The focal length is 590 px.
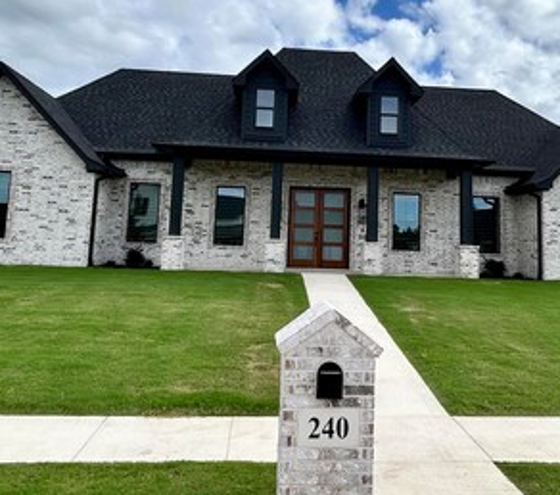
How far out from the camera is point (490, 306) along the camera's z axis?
543 inches

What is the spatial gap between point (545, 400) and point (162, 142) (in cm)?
1435

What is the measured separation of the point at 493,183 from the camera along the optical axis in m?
21.1

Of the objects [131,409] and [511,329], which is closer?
[131,409]

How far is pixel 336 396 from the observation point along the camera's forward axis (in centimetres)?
414

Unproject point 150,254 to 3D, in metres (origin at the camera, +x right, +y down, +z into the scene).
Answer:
(-4.29, 0.11, 20.23)

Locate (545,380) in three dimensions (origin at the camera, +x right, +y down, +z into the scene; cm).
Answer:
(357, 174, 812)

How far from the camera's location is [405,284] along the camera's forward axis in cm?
1692

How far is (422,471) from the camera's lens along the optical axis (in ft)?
17.5

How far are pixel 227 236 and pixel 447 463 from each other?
1510cm

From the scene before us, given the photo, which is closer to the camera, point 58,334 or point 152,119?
point 58,334

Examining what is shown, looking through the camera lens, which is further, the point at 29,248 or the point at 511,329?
the point at 29,248

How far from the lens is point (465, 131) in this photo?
898 inches

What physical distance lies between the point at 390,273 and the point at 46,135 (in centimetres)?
1205

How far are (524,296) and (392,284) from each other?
11.4 ft

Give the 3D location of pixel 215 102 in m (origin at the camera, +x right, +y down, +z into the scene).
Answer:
(-2.41, -5.55, 21.98)

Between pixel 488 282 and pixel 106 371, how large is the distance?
1347 cm

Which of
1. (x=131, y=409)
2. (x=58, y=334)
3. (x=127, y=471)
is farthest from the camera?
(x=58, y=334)

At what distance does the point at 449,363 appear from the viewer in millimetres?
8937

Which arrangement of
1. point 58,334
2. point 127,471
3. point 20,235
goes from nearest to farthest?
point 127,471 → point 58,334 → point 20,235

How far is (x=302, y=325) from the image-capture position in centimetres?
413

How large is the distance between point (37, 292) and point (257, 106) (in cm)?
951

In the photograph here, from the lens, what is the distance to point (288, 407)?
4.12 meters
